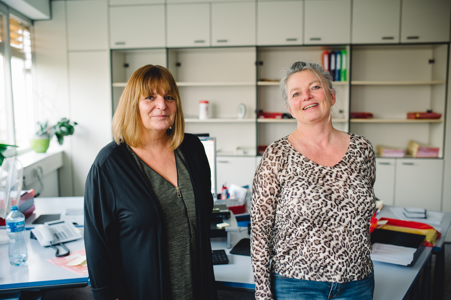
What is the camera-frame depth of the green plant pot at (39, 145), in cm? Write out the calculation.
Edges: (30, 144), (49, 144)
Real span across the view ≈ 21.6 cm
Span in the image = 49 − 30 = 19 px
Focal length ≈ 300 px
Distance = focal length × real span ÷ span in the image = 300 × 21.6 ÷ 19 = 341.1 cm
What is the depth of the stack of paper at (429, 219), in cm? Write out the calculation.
Edges: (389, 209), (443, 216)
Real span across the view ≈ 39.4 cm
Span in the image = √((443 − 389)² + (216 − 209)²) = 54 px
Distance = focal length × real span ÷ span in the image = 300 × 39.4 ÷ 54 = 218.9 cm
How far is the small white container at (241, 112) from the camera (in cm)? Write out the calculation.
Edges: (241, 103), (241, 118)
Real span across the view ≈ 18.7 cm
Span in the image = 118 − 103 = 15 px
Distance = focal length × real span ÷ span in the image = 300 × 18.7 ÷ 15 = 374.0 cm
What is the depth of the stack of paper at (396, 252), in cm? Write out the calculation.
Edges: (371, 251), (413, 257)
Real span across the view ≈ 21.7 cm
Span in the image = √((413 − 371)² + (257 − 251)²) = 42 px
Distance = focal length × real span ÷ span in the image = 300 × 21.7 ÷ 42 = 155.0 cm
